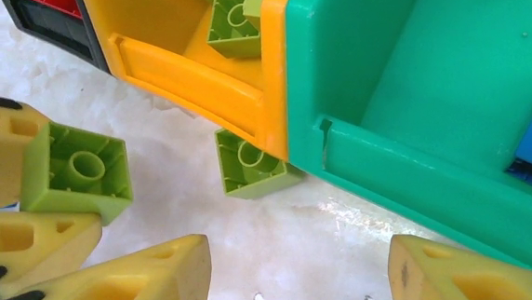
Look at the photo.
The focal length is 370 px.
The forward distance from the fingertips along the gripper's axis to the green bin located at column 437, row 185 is 19 millimetres.
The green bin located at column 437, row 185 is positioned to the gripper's right.
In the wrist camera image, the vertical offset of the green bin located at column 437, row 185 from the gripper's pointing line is 6 millimetres up.
